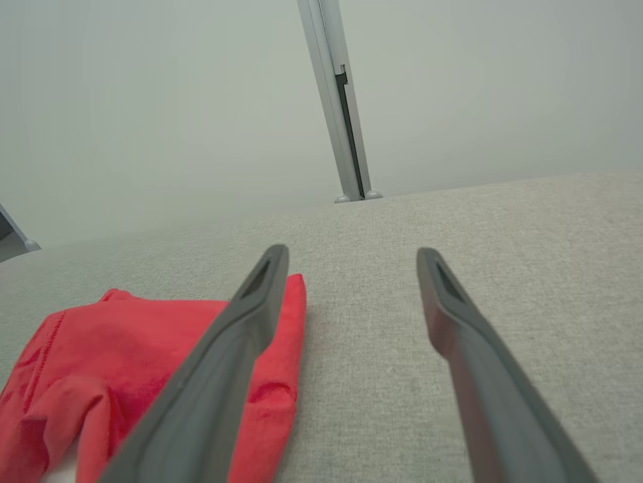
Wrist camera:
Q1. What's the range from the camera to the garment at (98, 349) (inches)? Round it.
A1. 9 inches.

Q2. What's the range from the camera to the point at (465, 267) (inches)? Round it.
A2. 10 inches.

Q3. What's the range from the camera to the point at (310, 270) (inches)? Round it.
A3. 12 inches.

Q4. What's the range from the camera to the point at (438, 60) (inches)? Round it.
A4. 22 inches.

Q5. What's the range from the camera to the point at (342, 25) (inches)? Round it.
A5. 22 inches.

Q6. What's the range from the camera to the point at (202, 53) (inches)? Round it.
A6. 25 inches.

